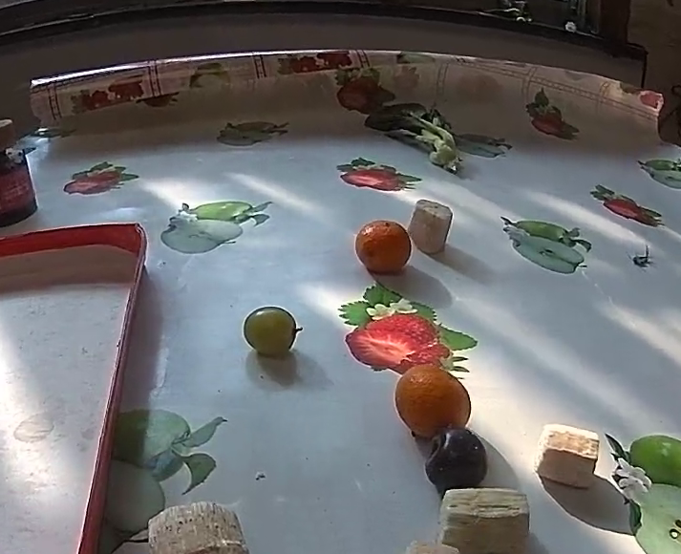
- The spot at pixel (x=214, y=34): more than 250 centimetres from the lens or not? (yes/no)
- no
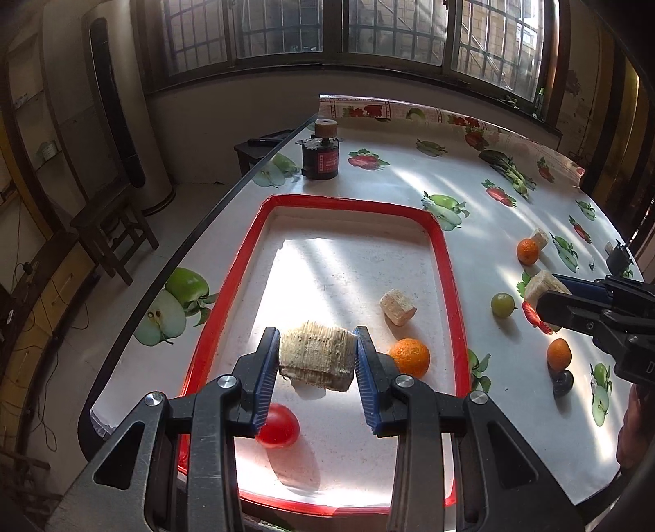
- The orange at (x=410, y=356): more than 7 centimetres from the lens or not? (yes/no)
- yes
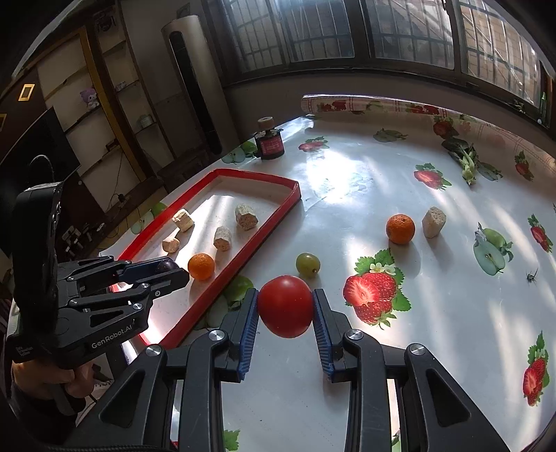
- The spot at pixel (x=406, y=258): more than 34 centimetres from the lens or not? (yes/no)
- no
